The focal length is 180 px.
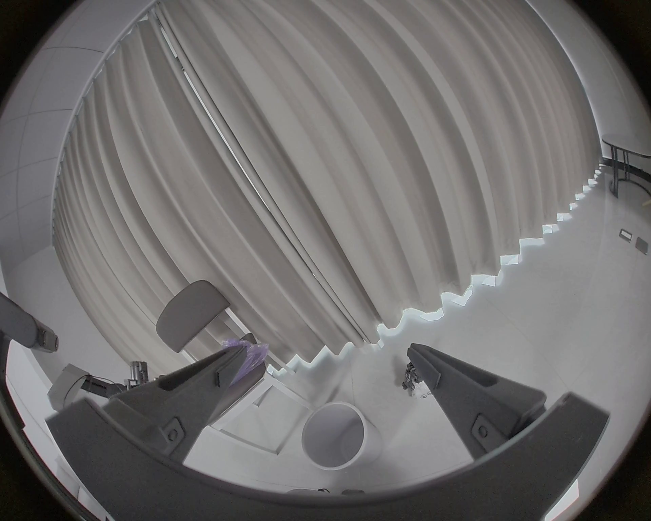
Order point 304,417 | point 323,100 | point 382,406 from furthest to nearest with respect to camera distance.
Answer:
1. point 304,417
2. point 382,406
3. point 323,100

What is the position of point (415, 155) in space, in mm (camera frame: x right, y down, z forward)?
(333, -390, 547)

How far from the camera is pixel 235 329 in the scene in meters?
0.921

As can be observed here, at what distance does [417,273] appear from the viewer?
733mm

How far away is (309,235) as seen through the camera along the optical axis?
0.670 metres

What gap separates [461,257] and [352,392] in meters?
0.817

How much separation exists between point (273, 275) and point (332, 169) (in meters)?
0.500

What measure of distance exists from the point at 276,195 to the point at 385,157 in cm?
41.0

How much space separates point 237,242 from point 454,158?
40.21 inches

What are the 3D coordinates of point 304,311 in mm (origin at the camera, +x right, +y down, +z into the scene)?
(-101, 248, 837)

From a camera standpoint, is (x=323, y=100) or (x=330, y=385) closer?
(x=323, y=100)

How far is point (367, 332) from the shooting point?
2.784 ft

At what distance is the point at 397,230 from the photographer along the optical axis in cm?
66.7

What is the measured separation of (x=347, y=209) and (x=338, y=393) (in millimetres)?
867

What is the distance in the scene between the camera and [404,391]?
593mm

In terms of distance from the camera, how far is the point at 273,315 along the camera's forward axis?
0.884m

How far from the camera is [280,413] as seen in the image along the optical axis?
0.778m

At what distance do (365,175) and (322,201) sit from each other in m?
0.191

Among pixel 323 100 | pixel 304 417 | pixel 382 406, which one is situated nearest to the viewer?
pixel 323 100

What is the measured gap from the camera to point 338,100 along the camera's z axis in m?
0.473

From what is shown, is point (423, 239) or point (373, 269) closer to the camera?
point (423, 239)

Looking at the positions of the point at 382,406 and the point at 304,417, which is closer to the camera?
the point at 382,406

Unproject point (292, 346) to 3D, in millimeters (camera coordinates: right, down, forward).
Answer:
(-189, 499, 953)
